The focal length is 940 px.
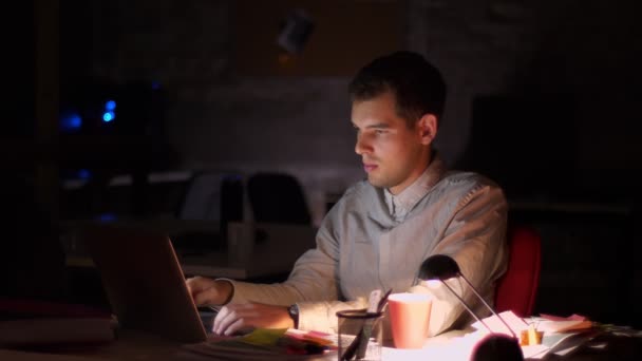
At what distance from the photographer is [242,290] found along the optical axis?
2422mm

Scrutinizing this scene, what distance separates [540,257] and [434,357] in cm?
67

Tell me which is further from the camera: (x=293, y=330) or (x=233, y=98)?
(x=233, y=98)

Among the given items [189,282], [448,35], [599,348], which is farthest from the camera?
[448,35]

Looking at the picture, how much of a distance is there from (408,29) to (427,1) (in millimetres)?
229

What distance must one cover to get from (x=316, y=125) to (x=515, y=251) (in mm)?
4374

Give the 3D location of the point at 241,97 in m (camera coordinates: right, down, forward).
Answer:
(-0.59, -0.61, 6.88)

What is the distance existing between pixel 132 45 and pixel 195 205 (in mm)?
2557

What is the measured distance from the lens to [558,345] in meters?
1.92

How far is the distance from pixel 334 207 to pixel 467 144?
3.76 meters

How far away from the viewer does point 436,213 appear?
2.50 m

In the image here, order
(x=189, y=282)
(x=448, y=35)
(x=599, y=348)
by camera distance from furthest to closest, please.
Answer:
(x=448, y=35)
(x=189, y=282)
(x=599, y=348)

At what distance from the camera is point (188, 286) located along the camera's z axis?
217 centimetres

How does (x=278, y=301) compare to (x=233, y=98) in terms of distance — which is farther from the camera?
(x=233, y=98)

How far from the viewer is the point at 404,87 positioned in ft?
8.20

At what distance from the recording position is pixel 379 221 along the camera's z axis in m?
2.63

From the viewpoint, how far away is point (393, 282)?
2.57 m

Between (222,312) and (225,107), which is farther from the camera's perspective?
(225,107)

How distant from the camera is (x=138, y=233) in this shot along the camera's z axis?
2.00m

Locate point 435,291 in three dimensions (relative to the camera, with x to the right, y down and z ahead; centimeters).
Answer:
(27, 26, 222)

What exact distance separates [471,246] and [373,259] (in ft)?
1.27

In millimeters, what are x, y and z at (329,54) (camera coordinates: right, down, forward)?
(64, -893, 6629)

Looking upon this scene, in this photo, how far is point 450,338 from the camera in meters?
2.14
